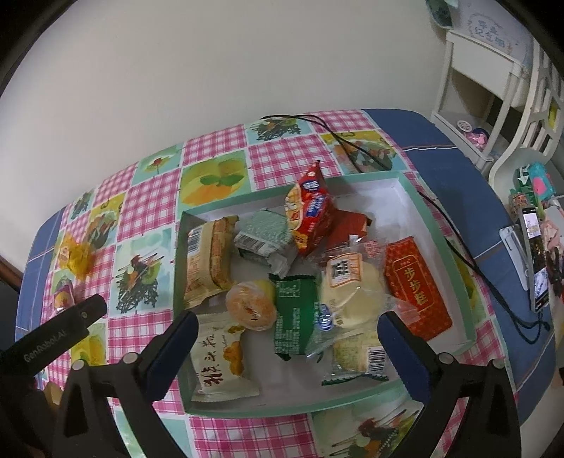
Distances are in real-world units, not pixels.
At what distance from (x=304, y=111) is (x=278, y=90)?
0.076m

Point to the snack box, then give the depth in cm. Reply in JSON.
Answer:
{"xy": [433, 237], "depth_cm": 21.2}

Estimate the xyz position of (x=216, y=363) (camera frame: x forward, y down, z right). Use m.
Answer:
(0.170, 0.104, -0.062)

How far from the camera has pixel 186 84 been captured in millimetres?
294

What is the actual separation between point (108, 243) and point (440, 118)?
812mm

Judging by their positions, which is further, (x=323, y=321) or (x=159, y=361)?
(x=323, y=321)

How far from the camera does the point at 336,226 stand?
8.69 inches

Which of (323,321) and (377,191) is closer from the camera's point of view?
(323,321)

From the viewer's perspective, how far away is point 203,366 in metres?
0.169

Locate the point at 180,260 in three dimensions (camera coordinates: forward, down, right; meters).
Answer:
(0.223, 0.014, -0.118)

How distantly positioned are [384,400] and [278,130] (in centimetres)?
43.1

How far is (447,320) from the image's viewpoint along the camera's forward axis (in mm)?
176

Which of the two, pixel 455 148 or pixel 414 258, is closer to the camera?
pixel 414 258

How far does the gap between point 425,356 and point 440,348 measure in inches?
6.42

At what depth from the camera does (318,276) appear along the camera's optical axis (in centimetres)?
19.9

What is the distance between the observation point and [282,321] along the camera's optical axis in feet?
0.588

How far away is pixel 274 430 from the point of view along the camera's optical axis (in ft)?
0.497

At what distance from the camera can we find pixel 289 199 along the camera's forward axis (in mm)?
200
